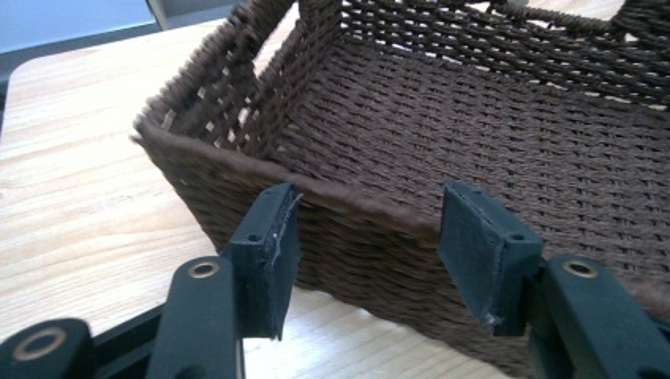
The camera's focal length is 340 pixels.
- pixel 90,283 z distance from camera: 223 millimeters
- shallower of pixel 609,57 and pixel 489,210: pixel 489,210
- pixel 489,210 to pixel 609,57 straight line: 306 millimeters
- pixel 587,122 distance from lens: 290 millimeters
- depth at pixel 380,262: 159 millimeters
- farther one between pixel 394,307 and pixel 525,37: pixel 525,37
